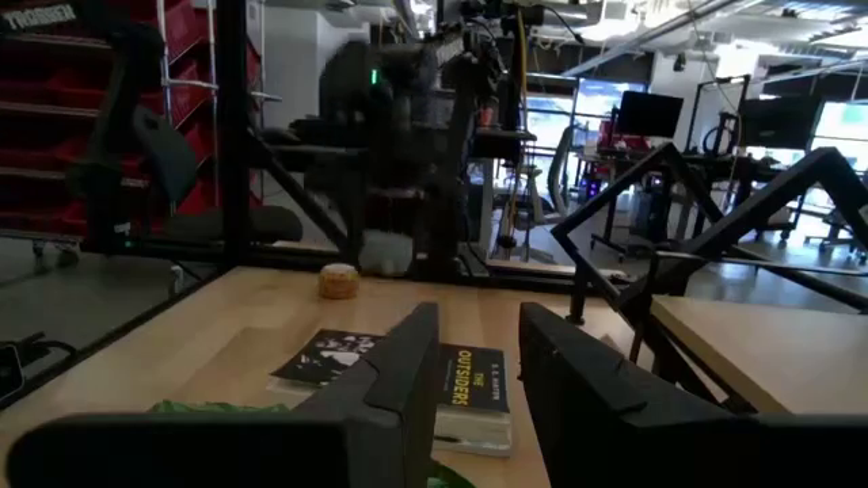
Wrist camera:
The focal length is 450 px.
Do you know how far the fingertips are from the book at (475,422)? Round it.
roughly 29 centimetres
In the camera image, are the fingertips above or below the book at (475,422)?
above
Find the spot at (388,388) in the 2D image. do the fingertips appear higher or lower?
higher
